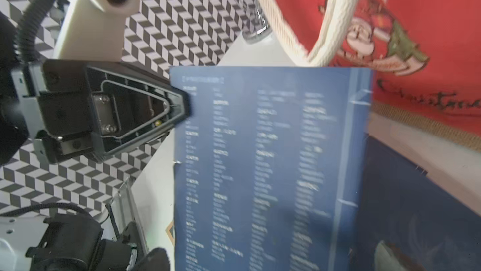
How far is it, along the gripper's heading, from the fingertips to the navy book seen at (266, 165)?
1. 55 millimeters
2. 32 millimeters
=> 1.
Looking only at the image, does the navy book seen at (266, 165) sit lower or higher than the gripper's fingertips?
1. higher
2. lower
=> 1.
